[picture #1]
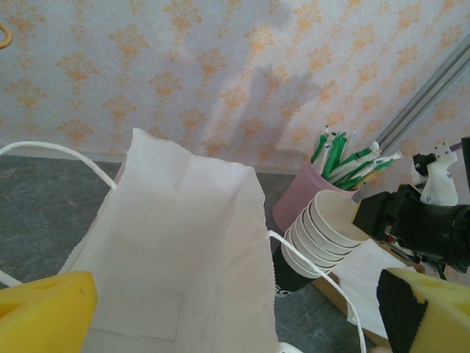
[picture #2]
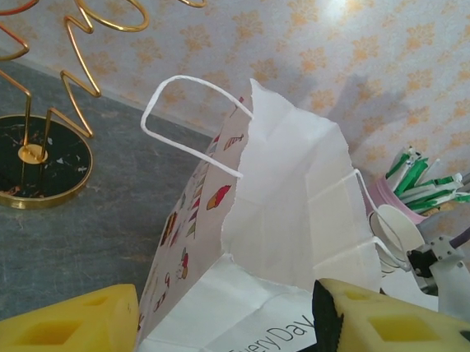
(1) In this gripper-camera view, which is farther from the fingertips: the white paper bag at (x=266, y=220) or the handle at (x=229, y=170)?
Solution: The white paper bag
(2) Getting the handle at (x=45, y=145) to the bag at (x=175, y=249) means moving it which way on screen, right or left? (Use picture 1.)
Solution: Right
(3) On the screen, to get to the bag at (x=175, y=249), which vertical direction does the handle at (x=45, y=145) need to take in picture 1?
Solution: Down
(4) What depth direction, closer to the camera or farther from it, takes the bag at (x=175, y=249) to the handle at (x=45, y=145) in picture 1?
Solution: Closer
